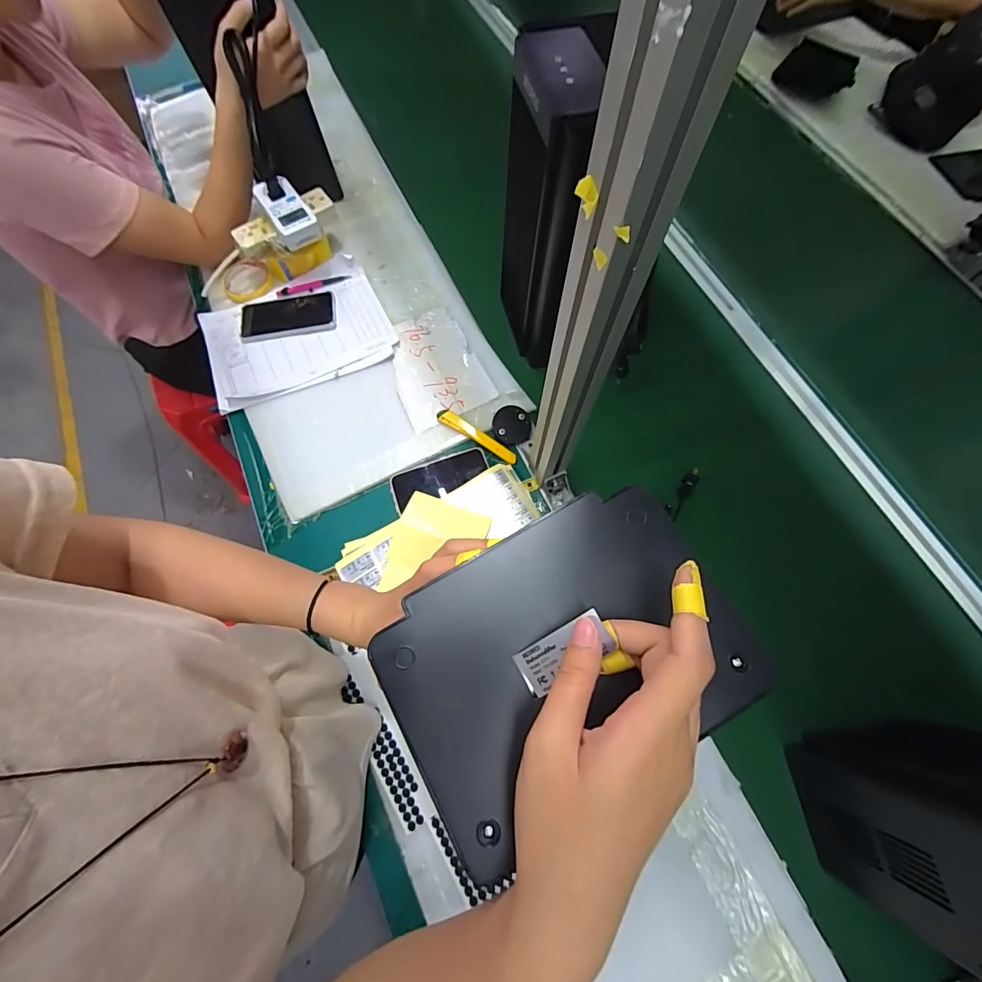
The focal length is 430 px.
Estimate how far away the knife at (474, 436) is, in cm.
65.5
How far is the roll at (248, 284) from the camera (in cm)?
77.1
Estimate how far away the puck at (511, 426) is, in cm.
66.0
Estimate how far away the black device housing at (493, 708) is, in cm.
23.6
